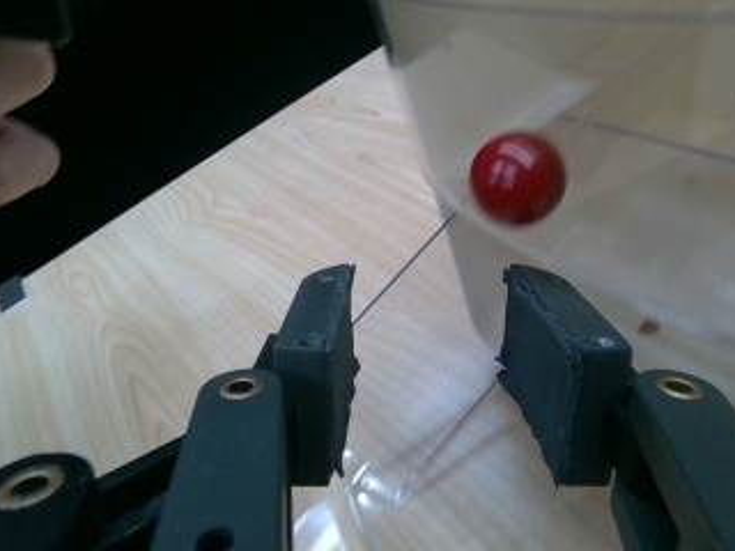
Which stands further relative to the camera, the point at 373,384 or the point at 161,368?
the point at 161,368

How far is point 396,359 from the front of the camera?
244 mm

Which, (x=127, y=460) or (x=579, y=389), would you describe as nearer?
(x=579, y=389)

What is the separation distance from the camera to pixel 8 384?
0.34 metres

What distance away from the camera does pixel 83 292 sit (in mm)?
390

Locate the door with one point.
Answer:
(520, 175)

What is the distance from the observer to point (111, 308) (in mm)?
362

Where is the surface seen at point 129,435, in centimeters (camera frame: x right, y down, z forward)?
(-12.6, 8.5, 26.9)

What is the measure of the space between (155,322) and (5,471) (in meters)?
0.29

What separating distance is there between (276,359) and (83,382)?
0.29 metres

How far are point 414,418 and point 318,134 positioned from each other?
0.31 m

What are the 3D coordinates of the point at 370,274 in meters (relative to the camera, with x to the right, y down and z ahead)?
(0.002, -0.001, 0.294)

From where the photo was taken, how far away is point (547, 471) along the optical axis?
0.600ft

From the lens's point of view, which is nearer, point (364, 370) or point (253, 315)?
point (364, 370)

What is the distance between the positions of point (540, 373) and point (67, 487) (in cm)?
6.4

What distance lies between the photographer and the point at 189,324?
0.32m

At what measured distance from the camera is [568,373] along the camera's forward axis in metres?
0.07

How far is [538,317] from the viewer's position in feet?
0.26
